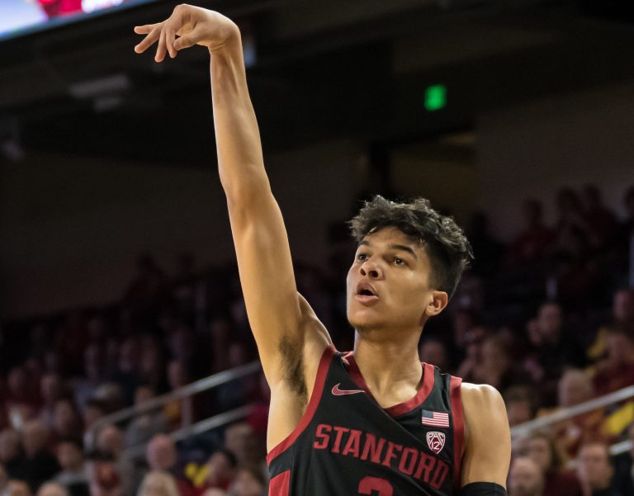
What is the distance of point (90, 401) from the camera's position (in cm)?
2028

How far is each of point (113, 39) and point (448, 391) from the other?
11.3m

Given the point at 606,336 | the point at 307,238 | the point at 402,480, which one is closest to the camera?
the point at 402,480

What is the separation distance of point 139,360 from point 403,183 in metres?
3.99

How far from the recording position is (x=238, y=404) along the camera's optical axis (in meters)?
19.4

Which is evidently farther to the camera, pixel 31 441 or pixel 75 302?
pixel 75 302

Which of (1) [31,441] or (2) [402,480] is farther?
(1) [31,441]

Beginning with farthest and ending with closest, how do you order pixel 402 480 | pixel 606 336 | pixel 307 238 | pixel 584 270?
pixel 307 238, pixel 584 270, pixel 606 336, pixel 402 480

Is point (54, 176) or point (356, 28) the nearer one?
point (356, 28)

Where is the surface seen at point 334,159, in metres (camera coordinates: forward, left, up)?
(24.50, -0.18, 0.90)

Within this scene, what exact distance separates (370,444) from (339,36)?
11.9 m

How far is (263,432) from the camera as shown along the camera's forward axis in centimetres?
1662

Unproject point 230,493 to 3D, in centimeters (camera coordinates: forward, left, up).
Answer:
(1489, 53, -152)

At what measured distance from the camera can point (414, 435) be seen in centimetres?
564

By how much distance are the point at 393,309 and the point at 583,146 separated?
1513 cm

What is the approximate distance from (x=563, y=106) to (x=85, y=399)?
16.8 feet

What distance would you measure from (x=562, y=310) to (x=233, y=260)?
815 centimetres

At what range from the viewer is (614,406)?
13.9 metres

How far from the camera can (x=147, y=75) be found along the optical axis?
61.9ft

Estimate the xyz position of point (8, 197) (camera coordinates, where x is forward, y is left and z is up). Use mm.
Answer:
(29031, 3725, 608)

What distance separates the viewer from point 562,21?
18.2m

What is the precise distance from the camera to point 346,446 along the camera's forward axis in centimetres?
554

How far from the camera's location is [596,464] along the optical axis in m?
12.1
